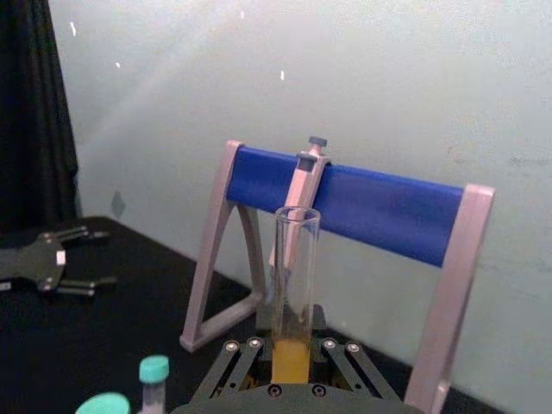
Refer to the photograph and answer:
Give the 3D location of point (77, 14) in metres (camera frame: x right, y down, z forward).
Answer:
(-0.458, -0.451, 0.785)

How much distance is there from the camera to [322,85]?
1.484 feet

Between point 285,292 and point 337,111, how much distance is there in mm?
365

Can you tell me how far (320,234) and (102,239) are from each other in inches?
11.79

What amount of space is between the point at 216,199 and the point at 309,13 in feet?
0.896

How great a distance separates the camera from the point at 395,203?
0.306 metres

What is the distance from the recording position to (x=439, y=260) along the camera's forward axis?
0.281 metres

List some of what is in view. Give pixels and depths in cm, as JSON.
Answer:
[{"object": "test tube", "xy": [294, 302], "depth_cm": 12.8}]

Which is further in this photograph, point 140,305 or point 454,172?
point 140,305

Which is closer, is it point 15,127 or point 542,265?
point 542,265

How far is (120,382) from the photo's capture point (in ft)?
1.291

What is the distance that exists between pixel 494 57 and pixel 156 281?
1.917 feet

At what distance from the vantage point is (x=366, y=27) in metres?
0.402

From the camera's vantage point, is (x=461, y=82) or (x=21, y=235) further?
(x=21, y=235)

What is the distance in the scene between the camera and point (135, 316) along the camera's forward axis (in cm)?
51.0

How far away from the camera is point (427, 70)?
372 millimetres

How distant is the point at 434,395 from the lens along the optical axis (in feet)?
0.923

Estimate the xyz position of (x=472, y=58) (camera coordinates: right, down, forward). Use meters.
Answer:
(0.203, -0.153, 0.344)
